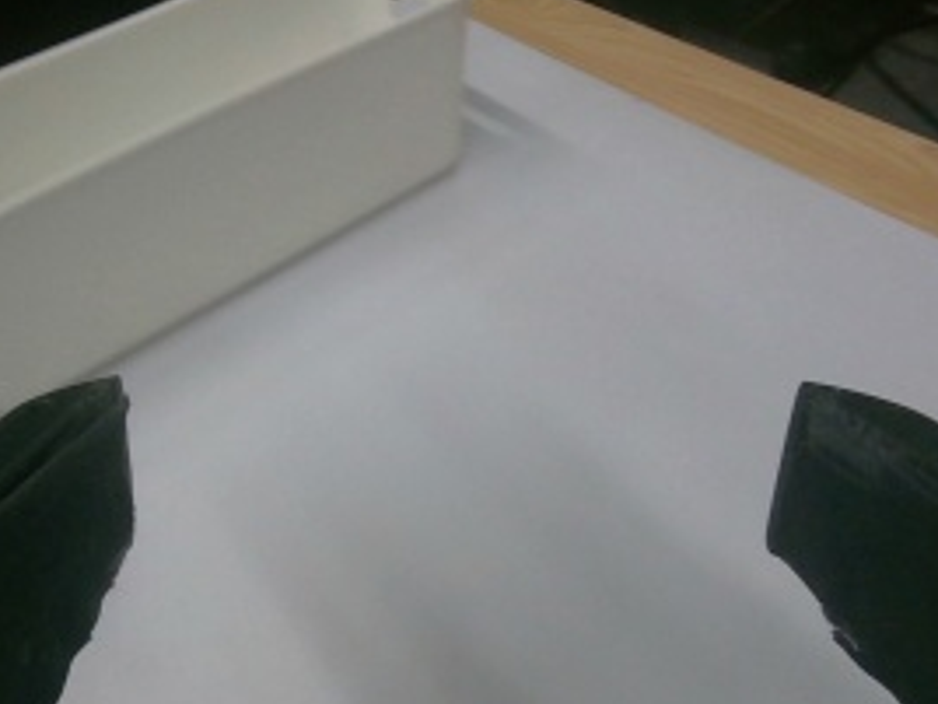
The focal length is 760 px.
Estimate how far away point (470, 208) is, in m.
0.380
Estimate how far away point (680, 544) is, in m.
0.257
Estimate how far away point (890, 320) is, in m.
0.308
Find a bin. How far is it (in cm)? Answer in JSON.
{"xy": [162, 152], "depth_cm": 28.1}
